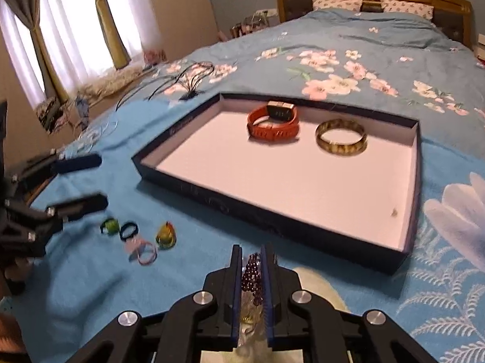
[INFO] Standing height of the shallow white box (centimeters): 3
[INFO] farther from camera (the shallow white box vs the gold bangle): gold bangle
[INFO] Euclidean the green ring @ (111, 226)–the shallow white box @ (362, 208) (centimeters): 25
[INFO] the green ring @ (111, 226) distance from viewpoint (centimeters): 23
